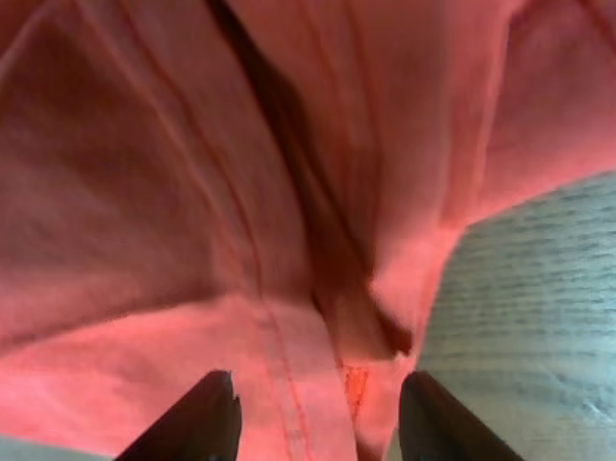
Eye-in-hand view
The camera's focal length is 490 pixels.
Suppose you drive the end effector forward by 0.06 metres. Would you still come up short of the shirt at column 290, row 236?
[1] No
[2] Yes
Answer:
1
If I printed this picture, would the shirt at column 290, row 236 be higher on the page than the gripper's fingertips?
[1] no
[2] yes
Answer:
2
